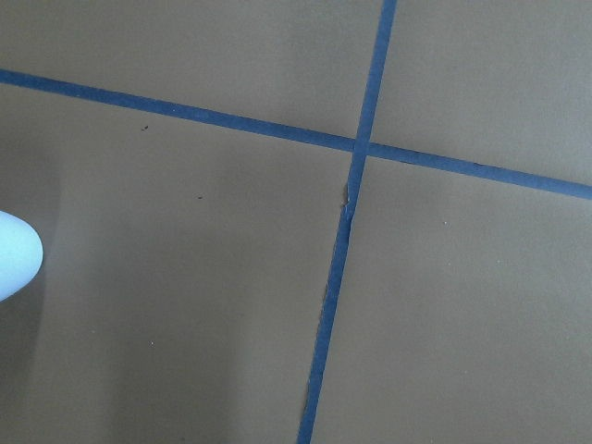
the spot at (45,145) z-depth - 312 mm
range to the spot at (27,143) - 312 mm
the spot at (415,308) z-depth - 319 mm
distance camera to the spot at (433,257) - 319 mm
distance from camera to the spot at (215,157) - 316 mm
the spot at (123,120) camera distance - 314 mm
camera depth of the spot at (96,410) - 312 mm
